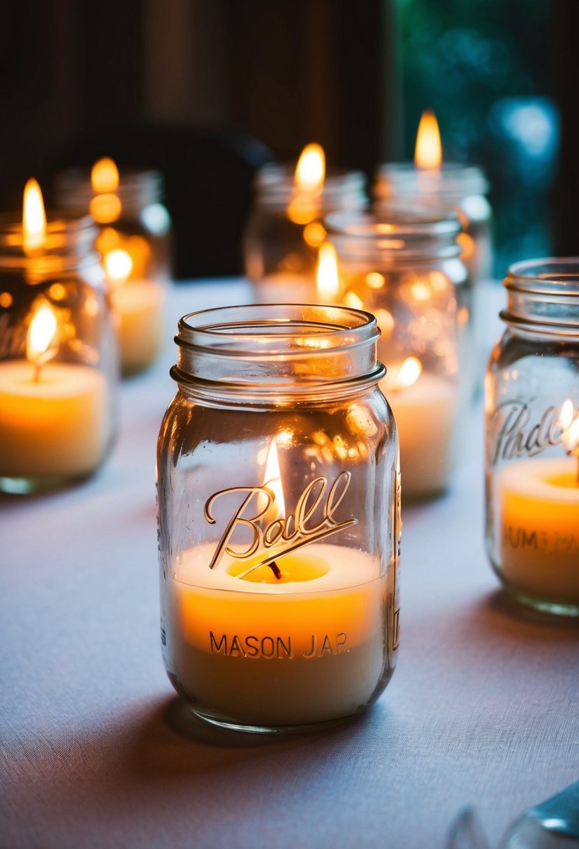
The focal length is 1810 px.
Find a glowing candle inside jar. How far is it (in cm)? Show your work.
Position in the image: (278, 616)
Edges: (252, 723), (318, 479)
Size in the image = sqrt((318 - 252)^2 + (723 - 479)^2) = 253 px
Actual size ≈ 8.4 cm
Depth = focal length * actual size / size in the image = 1810 * 8.4 / 253 = 60.1 cm
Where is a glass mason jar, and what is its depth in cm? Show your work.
Position in the image: (279, 519)
Edges: (279, 305), (279, 729)
Size in the image = 729 - 305 = 424 px
Actual size ≈ 14.2 cm
Depth = focal length * actual size / size in the image = 1810 * 14.2 / 424 = 60.6 cm
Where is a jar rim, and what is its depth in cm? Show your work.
Position in the image: (279, 350)
Edges: (178, 348), (375, 350)
Size in the image = sqrt((375 - 178)^2 + (350 - 348)^2) = 197 px
Actual size ≈ 6.6 cm
Depth = focal length * actual size / size in the image = 1810 * 6.6 / 197 = 60.6 cm
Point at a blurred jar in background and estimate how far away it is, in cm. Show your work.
Position in the image: (414, 326)
Edges: (391, 207), (442, 489)
Size in the image = sqrt((442 - 391)^2 + (489 - 207)^2) = 287 px
Actual size ≈ 13.4 cm
Depth = focal length * actual size / size in the image = 1810 * 13.4 / 287 = 84.5 cm
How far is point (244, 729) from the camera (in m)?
0.602
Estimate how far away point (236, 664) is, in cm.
59.5
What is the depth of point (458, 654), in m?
0.659
